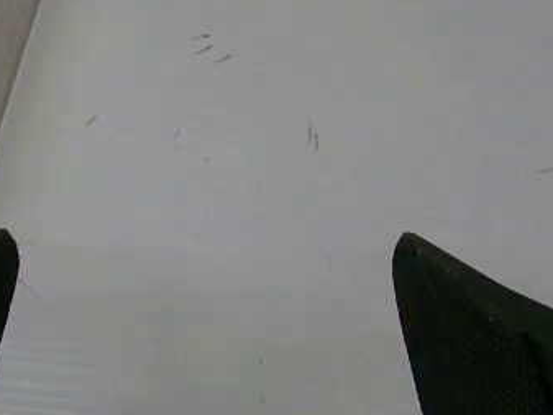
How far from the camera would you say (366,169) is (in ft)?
1.08

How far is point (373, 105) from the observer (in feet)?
1.17

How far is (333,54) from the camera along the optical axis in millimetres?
376

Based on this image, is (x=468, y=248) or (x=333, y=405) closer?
(x=333, y=405)

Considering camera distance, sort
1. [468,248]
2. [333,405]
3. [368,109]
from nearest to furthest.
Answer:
[333,405], [468,248], [368,109]

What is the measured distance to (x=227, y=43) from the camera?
37.6cm

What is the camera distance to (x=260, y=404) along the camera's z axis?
262 mm

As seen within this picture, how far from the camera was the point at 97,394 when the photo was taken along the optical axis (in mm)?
258

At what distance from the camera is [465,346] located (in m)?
0.11

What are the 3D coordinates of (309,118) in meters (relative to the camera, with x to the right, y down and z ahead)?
(0.017, -0.048, 0.347)

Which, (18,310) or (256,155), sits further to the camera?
(256,155)

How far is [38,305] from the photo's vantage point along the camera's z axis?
0.907ft

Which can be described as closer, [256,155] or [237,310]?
[237,310]

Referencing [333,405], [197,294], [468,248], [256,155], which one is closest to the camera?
[333,405]

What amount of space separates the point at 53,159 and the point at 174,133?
6.4 cm

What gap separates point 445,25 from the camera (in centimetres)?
39.8

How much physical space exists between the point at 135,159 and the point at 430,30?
0.654 ft

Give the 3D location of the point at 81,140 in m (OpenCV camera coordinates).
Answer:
(-0.102, -0.035, 0.328)

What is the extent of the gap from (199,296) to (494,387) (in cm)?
20.1

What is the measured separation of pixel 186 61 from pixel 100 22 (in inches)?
2.50

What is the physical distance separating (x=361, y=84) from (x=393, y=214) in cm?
8.7

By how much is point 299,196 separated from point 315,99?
0.217ft

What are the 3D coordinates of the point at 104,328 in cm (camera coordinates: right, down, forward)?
(-7.4, 5.1, 27.3)
